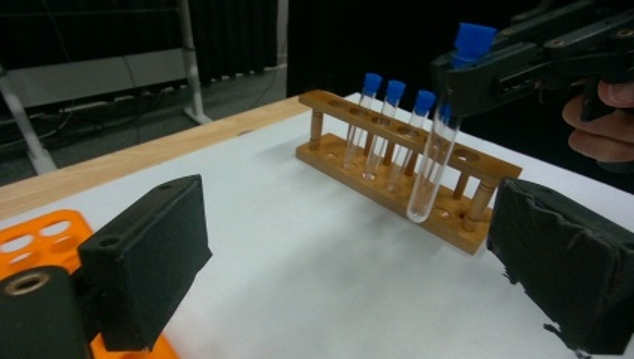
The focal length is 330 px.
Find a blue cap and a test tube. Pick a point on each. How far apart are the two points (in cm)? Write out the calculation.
Blue cap: pixel (476, 35), depth ≈ 14.9 cm
Test tube: pixel (373, 80), depth ≈ 33.1 cm
Gap across the image ≈ 3.9 cm
Depth gap = 33.1 − 14.9 = 18.2 cm
Distance = √(gap across the image² + depth gap²) = √(3.9² + 18.2²) = 18.6 cm
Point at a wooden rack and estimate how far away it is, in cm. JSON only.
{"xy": [458, 220], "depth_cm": 32.8}
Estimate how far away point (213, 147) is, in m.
0.435
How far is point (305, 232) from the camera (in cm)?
31.8
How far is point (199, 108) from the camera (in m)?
1.807
